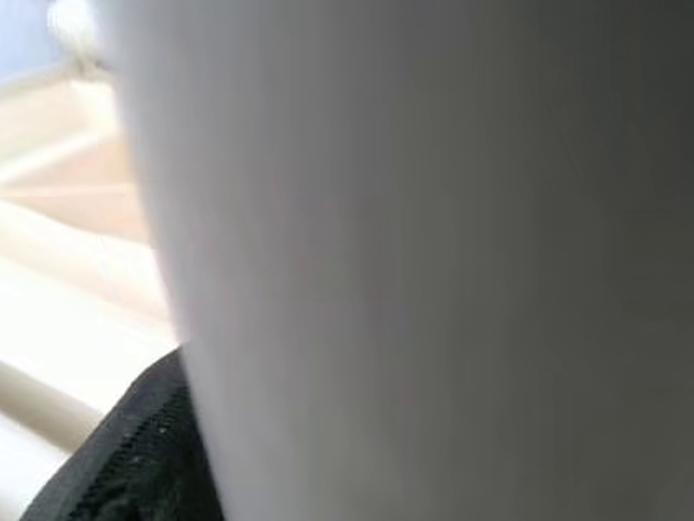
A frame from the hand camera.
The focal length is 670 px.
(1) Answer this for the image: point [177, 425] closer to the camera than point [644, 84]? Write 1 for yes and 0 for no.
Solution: 0
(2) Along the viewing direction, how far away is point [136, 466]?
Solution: Relative to the camera, point [136, 466] sits at a depth of 0.064 m.
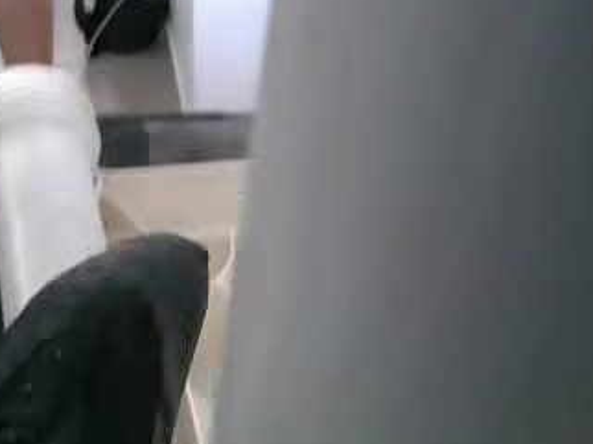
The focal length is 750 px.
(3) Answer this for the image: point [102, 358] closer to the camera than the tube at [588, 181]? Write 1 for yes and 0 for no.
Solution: 0
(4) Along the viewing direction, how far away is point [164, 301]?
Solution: Relative to the camera, point [164, 301] sits at a depth of 0.088 m.
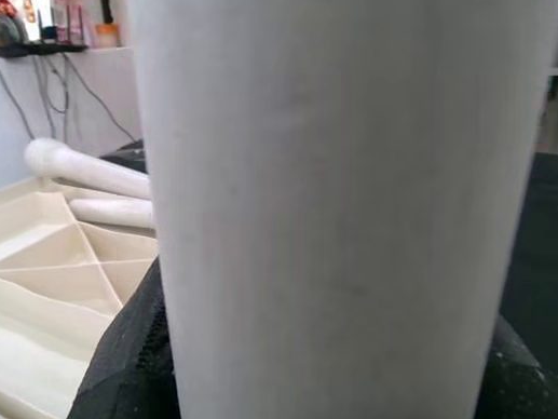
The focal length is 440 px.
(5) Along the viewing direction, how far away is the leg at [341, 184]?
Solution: Relative to the camera, the leg at [341, 184] sits at a depth of 0.045 m.
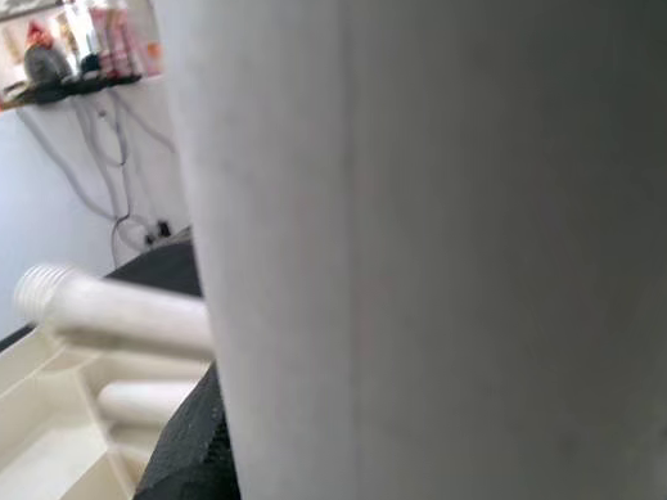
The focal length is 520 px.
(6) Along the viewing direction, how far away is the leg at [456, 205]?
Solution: Relative to the camera, the leg at [456, 205] sits at a depth of 0.042 m.
